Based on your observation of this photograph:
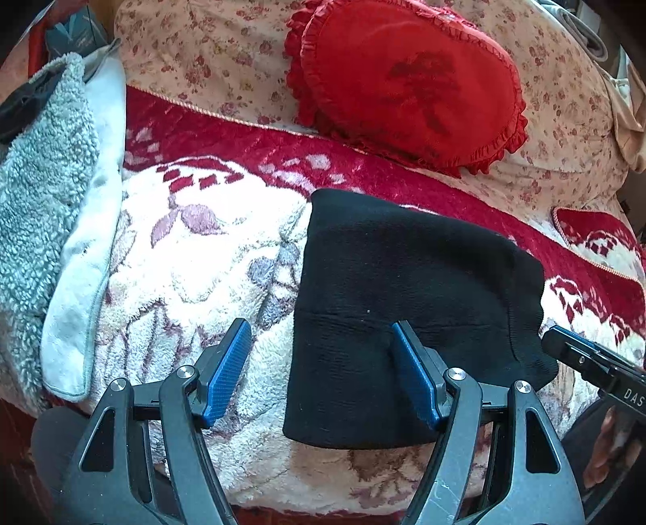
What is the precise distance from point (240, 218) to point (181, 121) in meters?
0.228

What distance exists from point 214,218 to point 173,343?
11.3 centimetres

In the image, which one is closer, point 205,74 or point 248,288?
point 248,288

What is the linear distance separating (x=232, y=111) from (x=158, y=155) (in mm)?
185

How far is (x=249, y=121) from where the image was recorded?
383 mm

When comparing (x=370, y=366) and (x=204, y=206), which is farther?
(x=204, y=206)

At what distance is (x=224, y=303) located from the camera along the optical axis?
0.162 m

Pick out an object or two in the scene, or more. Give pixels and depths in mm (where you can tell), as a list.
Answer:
- pants (403, 307): 133 mm
- red heart pillow (407, 77): 253 mm
- flowery cover (210, 61)
- grey fuzzy cloth (36, 194)
- fluffy flowered blanket (194, 263): 181 mm

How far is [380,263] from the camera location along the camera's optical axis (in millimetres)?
142

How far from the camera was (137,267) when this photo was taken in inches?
6.78

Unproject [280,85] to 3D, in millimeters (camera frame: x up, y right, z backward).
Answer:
(322, -71, -358)

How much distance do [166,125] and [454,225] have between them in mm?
378

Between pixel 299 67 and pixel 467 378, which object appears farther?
pixel 299 67

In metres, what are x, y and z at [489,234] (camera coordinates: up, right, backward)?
(0.023, 0.132, -0.160)

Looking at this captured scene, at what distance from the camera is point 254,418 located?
0.137m

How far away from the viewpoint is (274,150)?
0.269 m

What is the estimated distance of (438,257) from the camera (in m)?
0.149

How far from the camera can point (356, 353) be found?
0.387 ft
